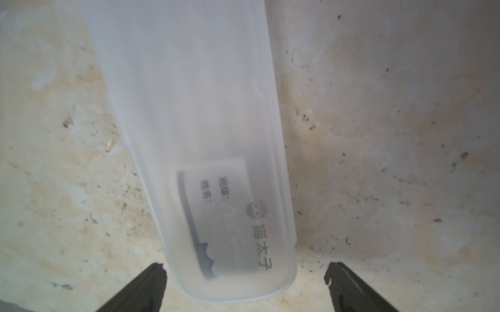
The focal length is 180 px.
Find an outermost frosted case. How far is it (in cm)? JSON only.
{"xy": [185, 53], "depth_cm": 8.8}
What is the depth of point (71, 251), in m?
0.122
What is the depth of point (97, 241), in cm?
11.9
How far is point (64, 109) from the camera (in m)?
0.098
